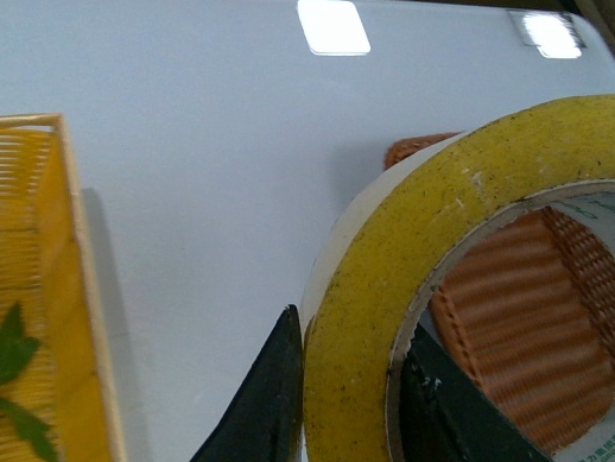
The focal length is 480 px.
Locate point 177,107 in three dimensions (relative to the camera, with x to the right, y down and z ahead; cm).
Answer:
(-12.9, -12.3, 46.5)

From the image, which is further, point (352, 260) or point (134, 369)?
point (134, 369)

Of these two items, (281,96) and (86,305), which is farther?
(281,96)

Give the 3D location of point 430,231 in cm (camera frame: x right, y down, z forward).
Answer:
(2.2, 0.0, 8.4)

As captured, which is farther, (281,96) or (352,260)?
(281,96)

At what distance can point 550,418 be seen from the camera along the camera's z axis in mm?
409

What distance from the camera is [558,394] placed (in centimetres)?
42.2

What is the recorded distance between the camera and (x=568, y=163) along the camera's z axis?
85 mm

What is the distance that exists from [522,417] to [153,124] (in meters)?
0.420

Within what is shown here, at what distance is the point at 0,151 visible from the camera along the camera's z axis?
33.0 cm

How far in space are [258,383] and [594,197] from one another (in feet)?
0.273

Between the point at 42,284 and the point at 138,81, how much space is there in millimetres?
227

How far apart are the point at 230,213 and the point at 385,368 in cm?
36.1

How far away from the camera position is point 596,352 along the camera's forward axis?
45.3cm

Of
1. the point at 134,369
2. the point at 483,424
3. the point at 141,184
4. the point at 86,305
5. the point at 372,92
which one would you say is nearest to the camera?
the point at 483,424

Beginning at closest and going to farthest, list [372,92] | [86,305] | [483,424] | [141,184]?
1. [483,424]
2. [86,305]
3. [141,184]
4. [372,92]

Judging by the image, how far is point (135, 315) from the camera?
14.24 inches

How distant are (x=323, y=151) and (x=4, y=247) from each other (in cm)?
30.1

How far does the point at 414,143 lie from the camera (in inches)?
16.70

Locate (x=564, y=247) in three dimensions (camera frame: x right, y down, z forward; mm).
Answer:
(264, 17, 489)

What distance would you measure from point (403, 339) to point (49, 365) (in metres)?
0.309

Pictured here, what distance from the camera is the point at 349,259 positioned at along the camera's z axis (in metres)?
0.083

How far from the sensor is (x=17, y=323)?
317 millimetres
